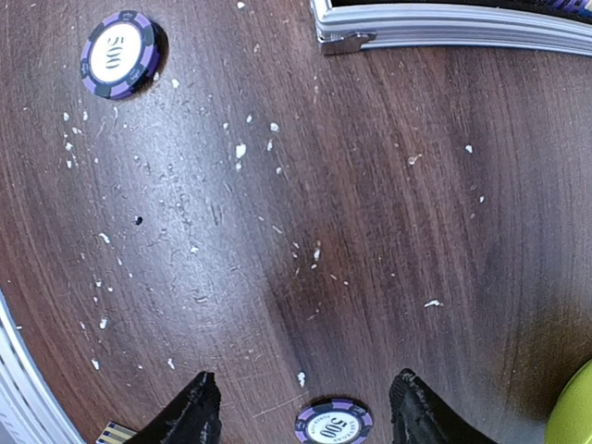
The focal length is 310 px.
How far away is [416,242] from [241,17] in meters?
0.115

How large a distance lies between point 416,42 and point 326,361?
138 millimetres

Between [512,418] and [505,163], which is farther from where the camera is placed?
[512,418]

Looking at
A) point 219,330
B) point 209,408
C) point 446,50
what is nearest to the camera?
point 209,408

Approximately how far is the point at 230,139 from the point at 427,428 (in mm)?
115

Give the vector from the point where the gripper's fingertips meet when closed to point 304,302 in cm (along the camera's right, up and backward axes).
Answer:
(0.0, 2.0, -3.4)

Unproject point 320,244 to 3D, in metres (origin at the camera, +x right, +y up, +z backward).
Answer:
(0.008, -0.010, -0.122)

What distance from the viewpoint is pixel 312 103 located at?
0.368ft

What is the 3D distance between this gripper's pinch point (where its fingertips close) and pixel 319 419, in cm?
6.2

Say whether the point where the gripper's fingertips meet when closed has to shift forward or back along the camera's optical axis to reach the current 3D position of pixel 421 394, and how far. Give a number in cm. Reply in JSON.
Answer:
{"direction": "back", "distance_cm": 2.0}

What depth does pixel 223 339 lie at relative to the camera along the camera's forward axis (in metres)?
0.131

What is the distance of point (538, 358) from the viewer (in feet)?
0.423

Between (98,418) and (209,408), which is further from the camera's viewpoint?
(98,418)

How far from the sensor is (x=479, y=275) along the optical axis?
0.122 meters

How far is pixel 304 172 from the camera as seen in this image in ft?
0.384

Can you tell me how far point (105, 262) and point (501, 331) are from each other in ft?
0.636

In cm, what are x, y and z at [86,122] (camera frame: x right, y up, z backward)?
(-9.8, 4.4, -11.6)

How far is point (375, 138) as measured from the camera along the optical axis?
4.47 inches

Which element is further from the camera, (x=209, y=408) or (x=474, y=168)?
(x=474, y=168)

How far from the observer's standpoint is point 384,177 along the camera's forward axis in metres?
0.116

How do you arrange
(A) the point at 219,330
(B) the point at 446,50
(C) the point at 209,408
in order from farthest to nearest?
1. (A) the point at 219,330
2. (B) the point at 446,50
3. (C) the point at 209,408

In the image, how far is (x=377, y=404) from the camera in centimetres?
13.5

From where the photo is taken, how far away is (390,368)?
13.1cm

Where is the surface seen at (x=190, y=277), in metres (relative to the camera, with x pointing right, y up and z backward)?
(-0.047, -0.025, -0.126)

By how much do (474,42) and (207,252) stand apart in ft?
0.454

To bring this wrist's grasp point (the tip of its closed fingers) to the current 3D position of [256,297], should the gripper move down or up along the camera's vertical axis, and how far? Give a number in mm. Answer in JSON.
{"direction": "up", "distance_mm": 22}

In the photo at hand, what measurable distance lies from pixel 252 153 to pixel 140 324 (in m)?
0.097
